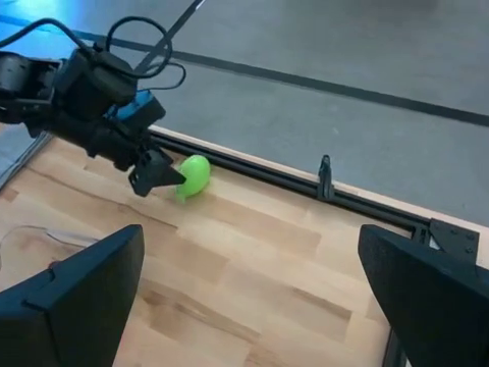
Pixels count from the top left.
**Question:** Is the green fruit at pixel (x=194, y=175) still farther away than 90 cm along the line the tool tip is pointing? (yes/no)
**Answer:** No

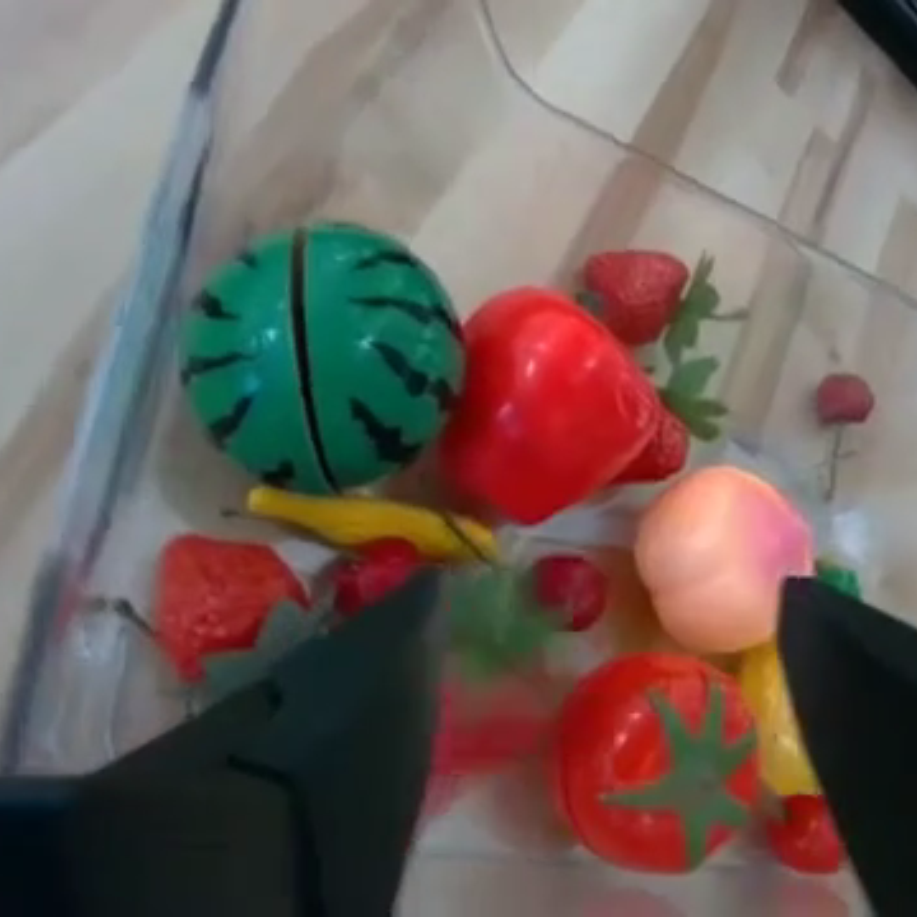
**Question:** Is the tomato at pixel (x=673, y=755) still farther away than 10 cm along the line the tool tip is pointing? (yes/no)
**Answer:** No

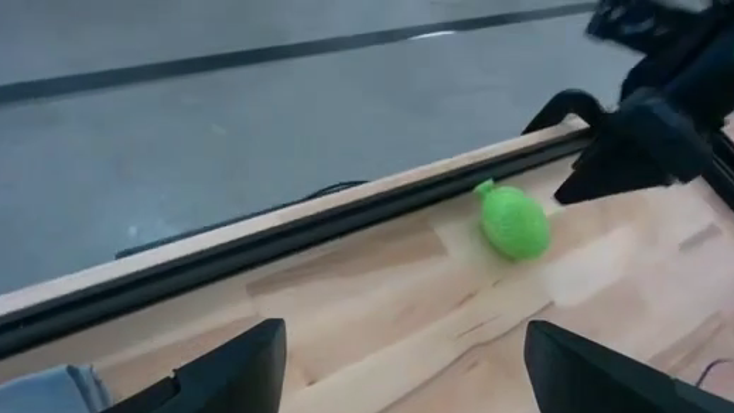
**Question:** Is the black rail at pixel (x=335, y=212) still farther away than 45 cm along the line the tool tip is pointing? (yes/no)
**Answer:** No

